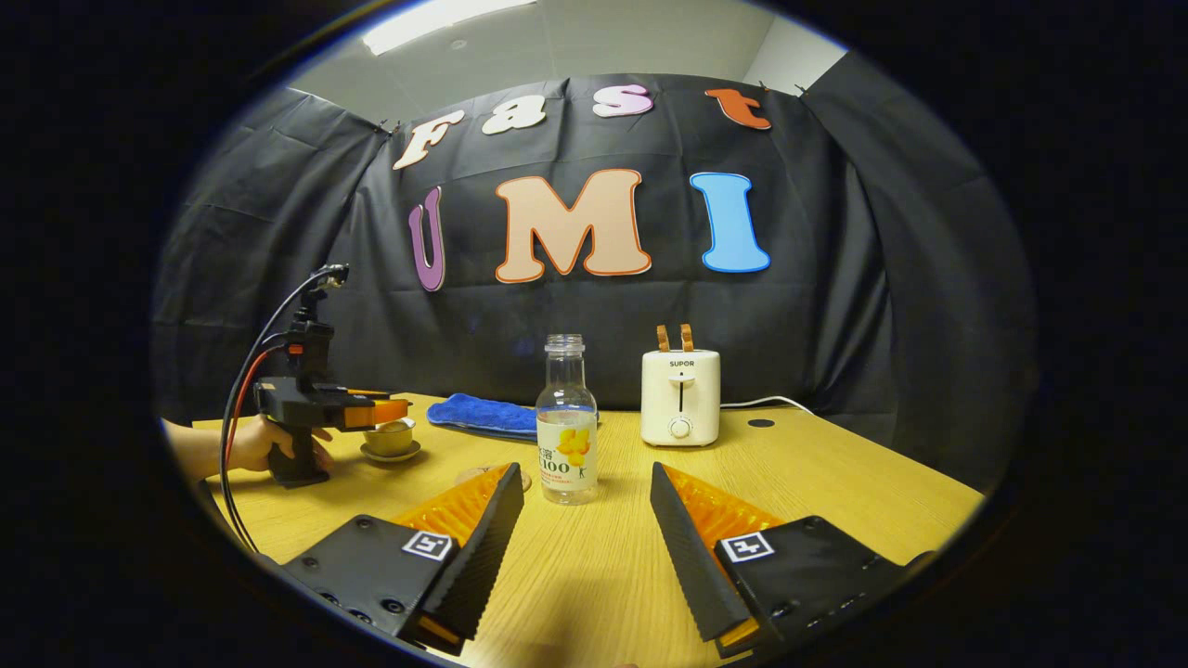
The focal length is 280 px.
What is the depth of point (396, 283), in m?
0.638
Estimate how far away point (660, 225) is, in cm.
53.4
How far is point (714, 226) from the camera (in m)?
0.515
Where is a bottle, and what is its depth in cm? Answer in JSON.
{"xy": [567, 422], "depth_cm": 25.5}
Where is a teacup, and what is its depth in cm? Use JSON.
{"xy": [390, 438], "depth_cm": 29.6}
